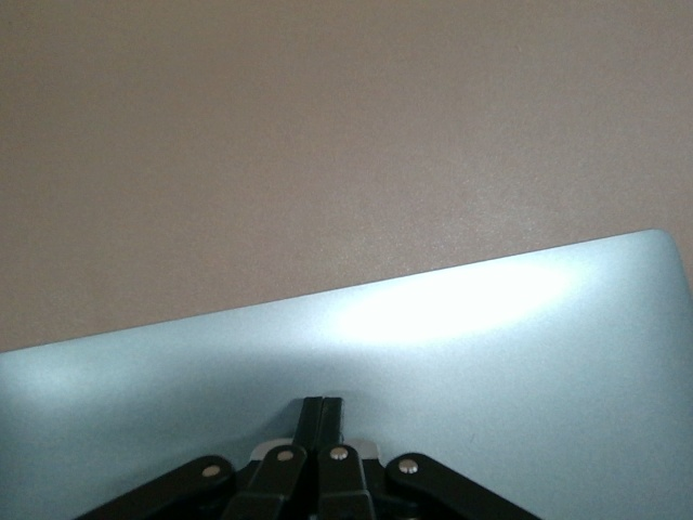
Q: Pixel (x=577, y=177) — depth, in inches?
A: Relative to the camera, pixel (x=577, y=177) sits at a depth of 7.9 in.
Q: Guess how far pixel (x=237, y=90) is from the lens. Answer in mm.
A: Pixel (x=237, y=90) sits 193 mm from the camera.
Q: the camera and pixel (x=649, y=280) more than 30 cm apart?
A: No.
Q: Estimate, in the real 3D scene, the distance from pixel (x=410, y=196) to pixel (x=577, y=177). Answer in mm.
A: A straight line from pixel (x=410, y=196) to pixel (x=577, y=177) would be 83 mm long.
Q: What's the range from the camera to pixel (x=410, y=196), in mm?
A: The distance from the camera to pixel (x=410, y=196) is 192 mm.
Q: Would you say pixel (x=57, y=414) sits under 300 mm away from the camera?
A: Yes.
